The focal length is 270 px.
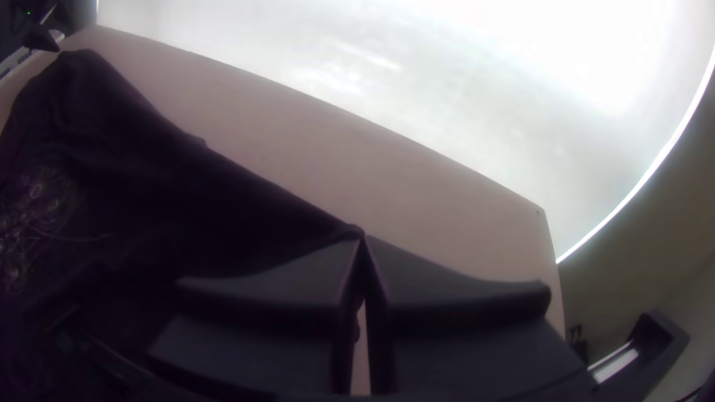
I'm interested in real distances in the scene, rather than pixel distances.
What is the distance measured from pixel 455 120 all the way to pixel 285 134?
0.957 ft

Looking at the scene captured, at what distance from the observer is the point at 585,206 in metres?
0.437

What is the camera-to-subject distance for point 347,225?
23.1cm

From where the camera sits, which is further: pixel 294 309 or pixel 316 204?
pixel 316 204

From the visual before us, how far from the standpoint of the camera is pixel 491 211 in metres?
0.309

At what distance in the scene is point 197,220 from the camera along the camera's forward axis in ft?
0.624

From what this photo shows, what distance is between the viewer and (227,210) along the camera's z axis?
0.666 ft

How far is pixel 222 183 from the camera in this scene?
0.703 feet

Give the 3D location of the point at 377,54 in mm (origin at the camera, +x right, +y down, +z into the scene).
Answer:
(32, -236, 386)

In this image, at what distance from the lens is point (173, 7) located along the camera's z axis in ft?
1.308

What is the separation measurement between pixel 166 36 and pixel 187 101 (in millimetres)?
438

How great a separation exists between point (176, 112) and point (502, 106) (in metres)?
0.477

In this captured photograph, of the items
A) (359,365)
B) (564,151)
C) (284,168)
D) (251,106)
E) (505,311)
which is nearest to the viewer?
(505,311)

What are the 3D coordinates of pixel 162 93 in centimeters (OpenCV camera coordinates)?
(-26.1, -13.4, 26.6)

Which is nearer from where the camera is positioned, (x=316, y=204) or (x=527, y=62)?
(x=316, y=204)

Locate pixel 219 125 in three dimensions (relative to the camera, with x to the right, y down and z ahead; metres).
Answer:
(-0.155, -0.081, 0.264)

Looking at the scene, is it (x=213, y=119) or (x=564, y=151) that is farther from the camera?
(x=564, y=151)

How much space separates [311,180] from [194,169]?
113mm

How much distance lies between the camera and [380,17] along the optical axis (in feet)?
1.122

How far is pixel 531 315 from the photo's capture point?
0.039 m

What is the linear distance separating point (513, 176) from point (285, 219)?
17.30 inches

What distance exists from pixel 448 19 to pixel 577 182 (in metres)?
0.405

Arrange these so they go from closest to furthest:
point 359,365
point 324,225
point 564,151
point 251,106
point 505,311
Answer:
point 505,311 → point 359,365 → point 324,225 → point 251,106 → point 564,151
